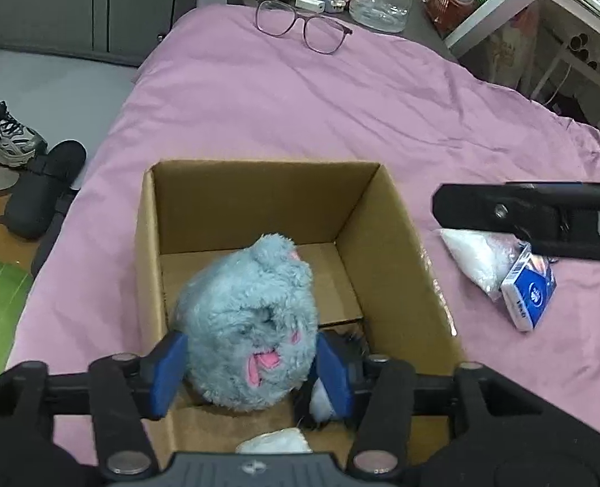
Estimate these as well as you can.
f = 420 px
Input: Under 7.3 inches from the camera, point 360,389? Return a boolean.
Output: True
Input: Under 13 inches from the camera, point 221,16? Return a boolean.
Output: False
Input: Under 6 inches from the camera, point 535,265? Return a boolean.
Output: False
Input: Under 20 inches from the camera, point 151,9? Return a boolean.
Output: False
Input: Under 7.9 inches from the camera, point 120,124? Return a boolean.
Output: False
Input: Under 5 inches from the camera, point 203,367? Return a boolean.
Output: False
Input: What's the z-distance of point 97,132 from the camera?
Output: That's 39.4 inches.
